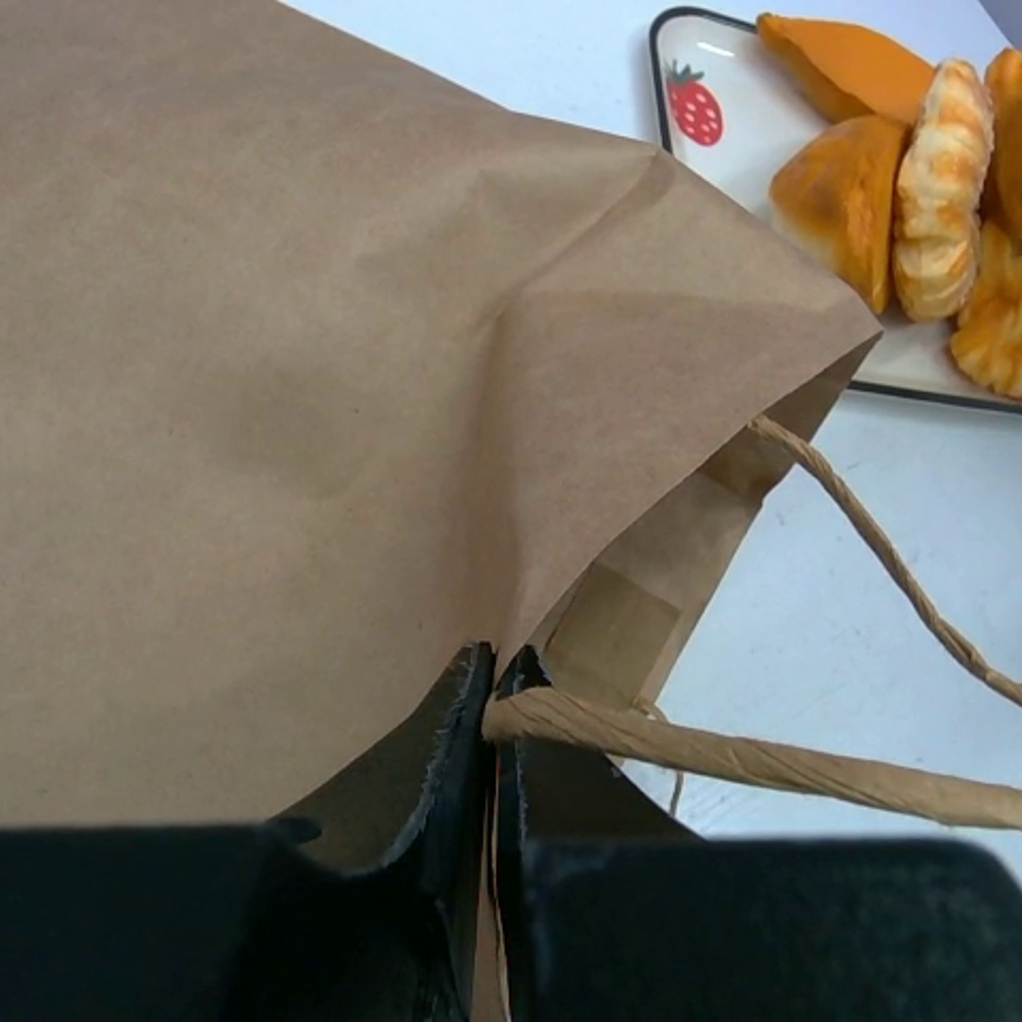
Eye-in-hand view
Longest visible extent of the bread at pixel x=942, y=171?
a: 2.9 centimeters
b: 6.0 centimeters
c: 12.7 centimeters
Answer:
c
Find the real distance, not the image one, between the twisted paper handle at pixel x=554, y=714 and the tray at pixel x=735, y=128.
a: 69.6 centimeters
b: 49.6 centimeters
Answer:
b
Width of the bread at pixel x=942, y=171 greater than 9 centimeters?
a: No
b: Yes
Answer:
a
